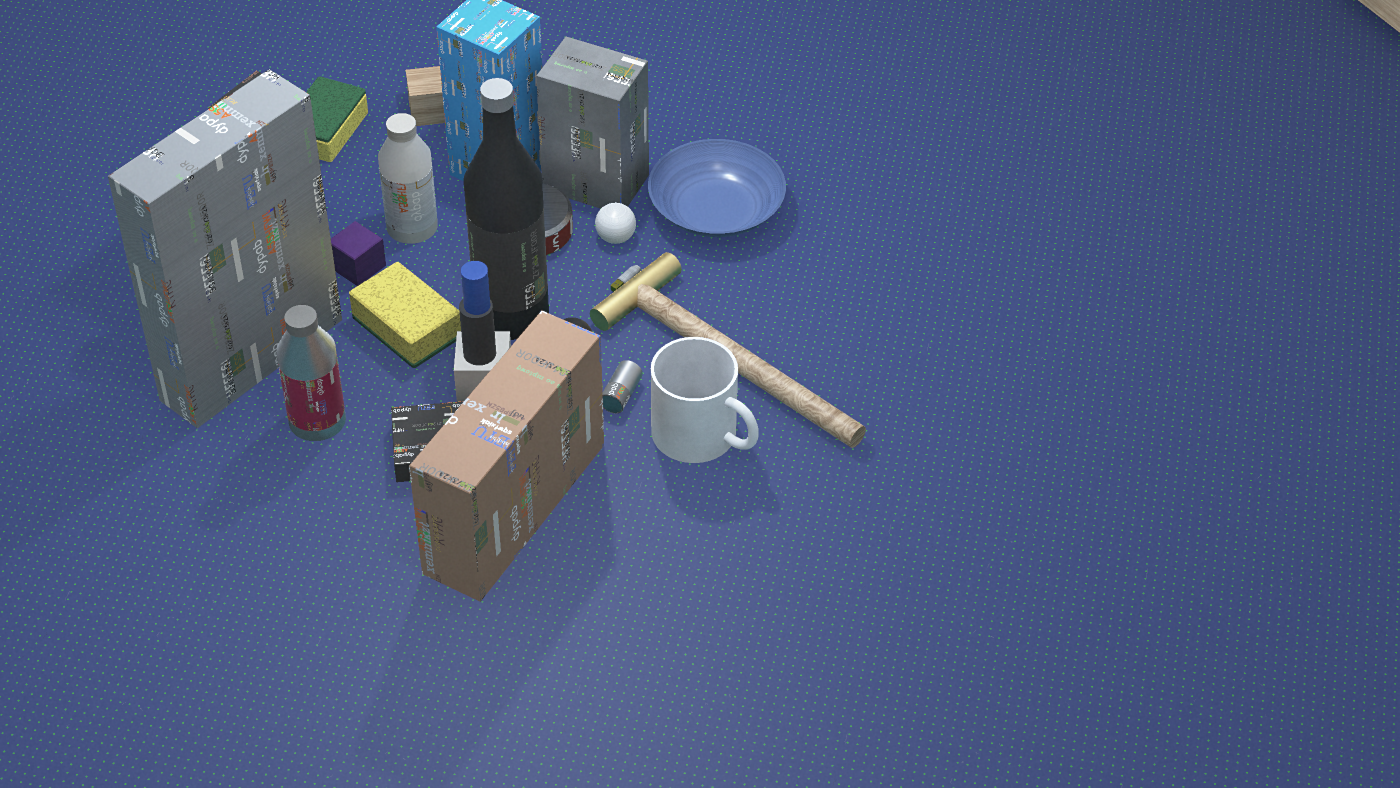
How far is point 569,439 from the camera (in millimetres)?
2305

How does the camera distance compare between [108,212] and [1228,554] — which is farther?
[108,212]

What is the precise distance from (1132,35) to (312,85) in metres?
0.932

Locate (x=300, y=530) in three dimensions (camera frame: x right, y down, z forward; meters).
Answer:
(-0.377, 0.129, 2.318)

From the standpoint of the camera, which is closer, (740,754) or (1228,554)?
(740,754)

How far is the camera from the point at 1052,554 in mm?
2307

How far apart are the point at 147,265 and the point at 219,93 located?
0.526m

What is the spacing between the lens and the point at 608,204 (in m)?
2.564

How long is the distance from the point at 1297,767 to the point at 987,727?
0.272m

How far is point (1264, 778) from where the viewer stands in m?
2.142

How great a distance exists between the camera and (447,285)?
2.537 metres

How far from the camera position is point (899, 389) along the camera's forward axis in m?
2.445

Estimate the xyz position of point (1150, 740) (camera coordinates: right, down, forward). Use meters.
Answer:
(0.398, 0.306, 2.167)

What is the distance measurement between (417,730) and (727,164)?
0.774 m

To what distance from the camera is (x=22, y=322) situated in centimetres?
249.6

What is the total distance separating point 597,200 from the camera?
260.7cm

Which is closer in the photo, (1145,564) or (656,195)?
(1145,564)
